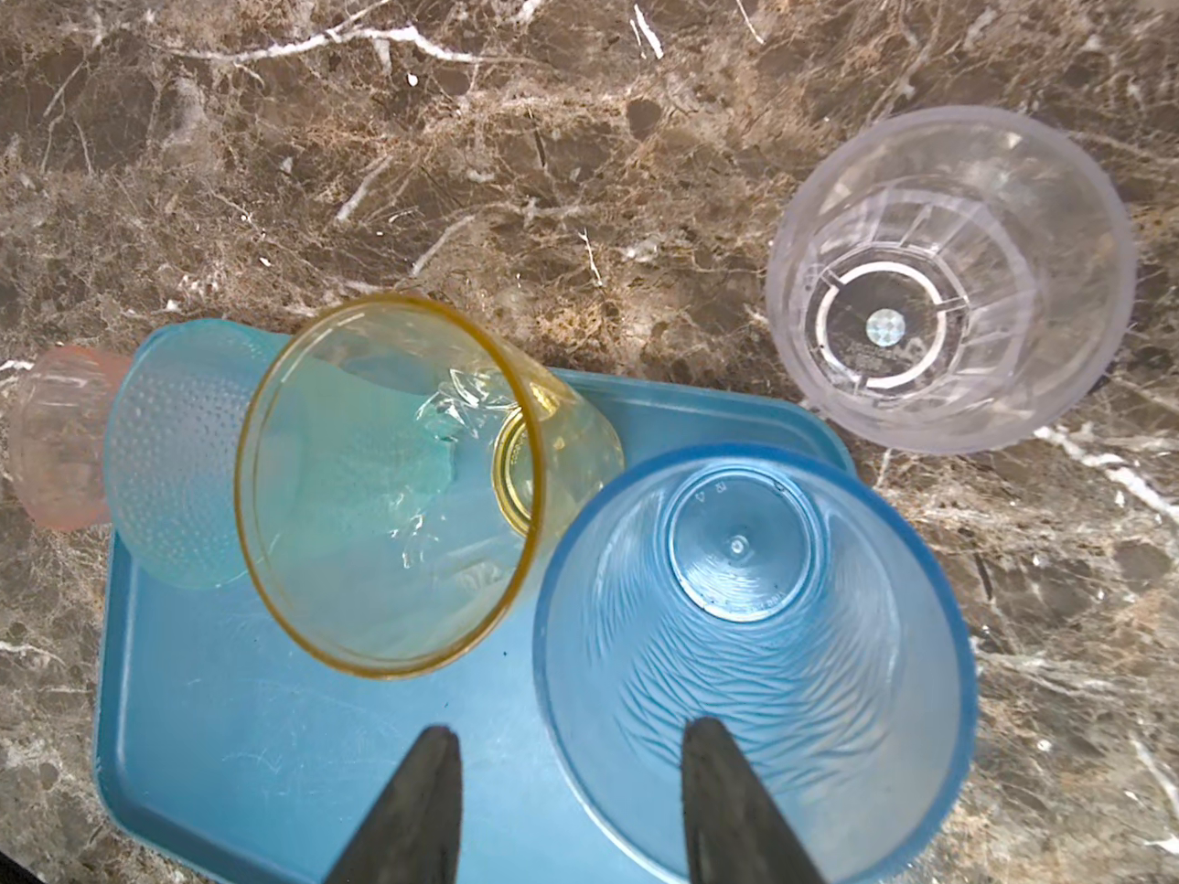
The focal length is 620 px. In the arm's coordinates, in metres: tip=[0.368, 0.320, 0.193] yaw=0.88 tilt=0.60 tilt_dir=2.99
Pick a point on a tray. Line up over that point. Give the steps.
Tray: pixel (253, 746)
Where the gripper would land: (704, 549)
Error right in the image ≈ -0.238 m
Error up in the image ≈ -0.110 m
Image right, in the arm's axes = (cos(yaw), sin(yaw)) = (cos(0.88), sin(0.88)) = (0.637, 0.771)
Image up, in the arm's axes = (-sin(yaw), cos(yaw)) = (-0.771, 0.637)
Move = error right × image right + error up × image up = -0.238 × (0.637, 0.771) + (-0.110) × (-0.771, 0.637) = (-0.067, -0.254) m
New position = tip + move = (0.368, 0.320) + (-0.067, -0.254) = (0.301, 0.066) m
Distance to move = √((-0.067)² + (-0.254)²) = 0.263 m
Lined up to begin with (within 0.02 m)? 0.263 ≥ 0.02, so no
